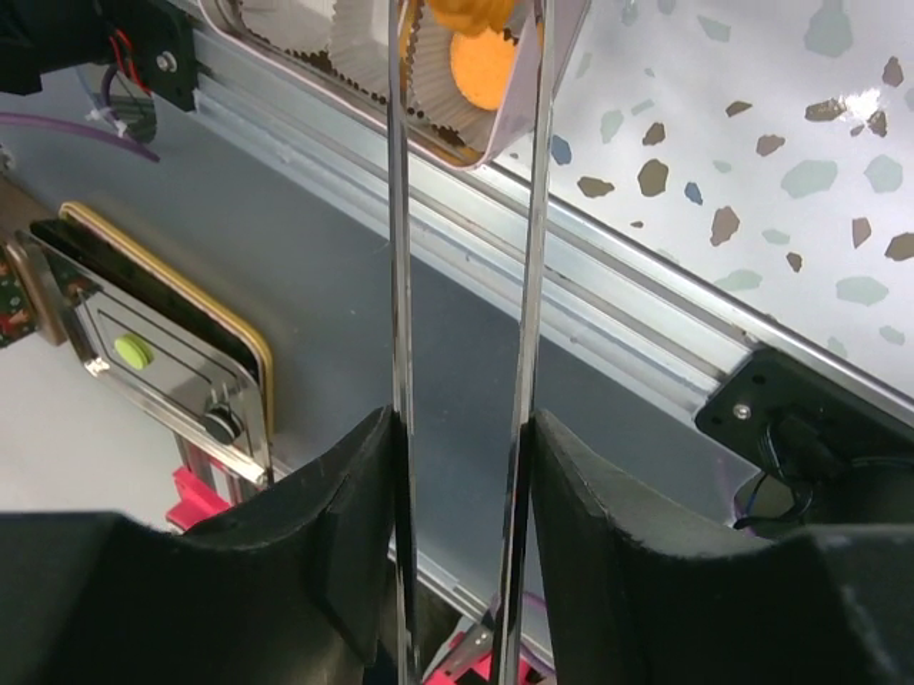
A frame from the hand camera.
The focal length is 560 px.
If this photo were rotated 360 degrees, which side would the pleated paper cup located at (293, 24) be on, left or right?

Left.

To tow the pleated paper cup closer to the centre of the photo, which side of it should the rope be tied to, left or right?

Right.

